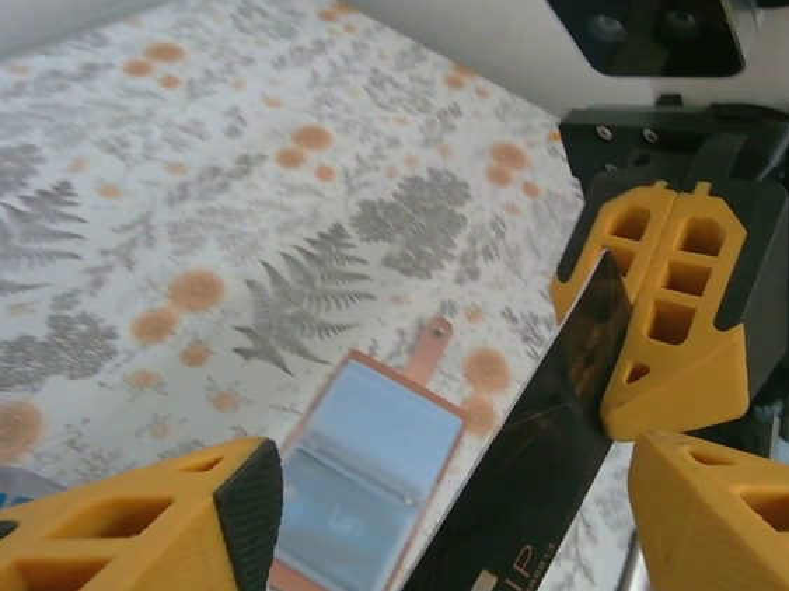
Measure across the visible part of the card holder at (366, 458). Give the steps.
True size ~ 9.7 cm
Opposite edges: (301, 426), (431, 488)
Size in the image = sqrt((431 - 301)**2 + (488 - 426)**2) = 144 px
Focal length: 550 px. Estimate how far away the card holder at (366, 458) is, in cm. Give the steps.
Distance from the camera = focal length * true size / size in the image = 550 * 9.7 / 144 = 37.0 cm
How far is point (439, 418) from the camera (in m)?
0.401
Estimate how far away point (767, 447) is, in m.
0.451
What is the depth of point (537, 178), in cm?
62.1
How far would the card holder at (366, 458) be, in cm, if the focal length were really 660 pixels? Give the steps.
Distance from the camera = focal length * true size / size in the image = 660 * 9.7 / 144 = 44.5 cm
